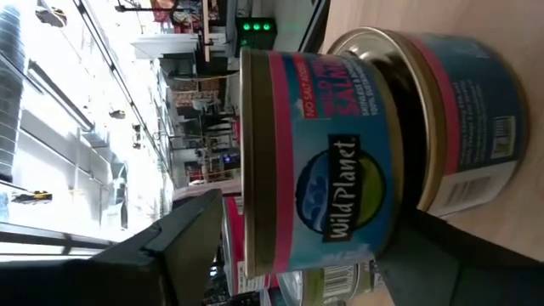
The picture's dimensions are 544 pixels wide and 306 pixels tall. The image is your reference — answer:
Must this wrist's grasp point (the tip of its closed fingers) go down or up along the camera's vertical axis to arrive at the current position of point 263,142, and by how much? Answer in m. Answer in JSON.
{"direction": "up", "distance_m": 0.021}

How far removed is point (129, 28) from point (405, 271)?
14.865ft

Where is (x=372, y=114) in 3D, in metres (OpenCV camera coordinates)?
(0.030, -0.011, 0.082)

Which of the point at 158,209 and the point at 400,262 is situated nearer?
the point at 400,262

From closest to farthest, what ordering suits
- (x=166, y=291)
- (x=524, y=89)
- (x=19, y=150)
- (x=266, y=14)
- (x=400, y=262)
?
(x=166, y=291)
(x=400, y=262)
(x=524, y=89)
(x=19, y=150)
(x=266, y=14)

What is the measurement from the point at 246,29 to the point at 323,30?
10.582 ft

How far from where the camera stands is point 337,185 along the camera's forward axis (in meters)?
0.077

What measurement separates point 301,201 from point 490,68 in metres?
0.088

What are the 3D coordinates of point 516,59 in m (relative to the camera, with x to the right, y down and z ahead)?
(0.091, -0.034, 0.101)

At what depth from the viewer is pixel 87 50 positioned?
3.695 meters

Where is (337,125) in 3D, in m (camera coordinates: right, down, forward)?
(0.019, -0.007, 0.079)

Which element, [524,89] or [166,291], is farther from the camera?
[524,89]

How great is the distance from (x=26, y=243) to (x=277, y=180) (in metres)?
3.027

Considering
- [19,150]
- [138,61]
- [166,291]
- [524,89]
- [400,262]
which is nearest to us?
[166,291]

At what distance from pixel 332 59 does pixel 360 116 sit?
0.024 metres

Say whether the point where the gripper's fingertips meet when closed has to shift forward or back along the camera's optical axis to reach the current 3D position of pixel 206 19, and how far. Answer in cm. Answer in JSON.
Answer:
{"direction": "forward", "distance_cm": 299.6}

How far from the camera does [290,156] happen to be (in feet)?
0.248

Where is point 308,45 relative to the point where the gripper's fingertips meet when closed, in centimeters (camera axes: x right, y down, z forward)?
(3.5, -14.4, 21.6)

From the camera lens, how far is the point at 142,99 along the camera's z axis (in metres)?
4.226

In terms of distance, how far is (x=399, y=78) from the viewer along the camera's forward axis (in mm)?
94

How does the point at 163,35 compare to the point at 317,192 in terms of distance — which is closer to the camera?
the point at 317,192

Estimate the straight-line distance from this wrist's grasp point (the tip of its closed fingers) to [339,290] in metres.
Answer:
0.085

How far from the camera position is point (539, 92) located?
95 mm

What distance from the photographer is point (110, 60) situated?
3.930 meters

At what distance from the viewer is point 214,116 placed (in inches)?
170.17

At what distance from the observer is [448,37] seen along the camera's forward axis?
11.1cm

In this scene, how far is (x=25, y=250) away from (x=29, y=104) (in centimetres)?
165.9
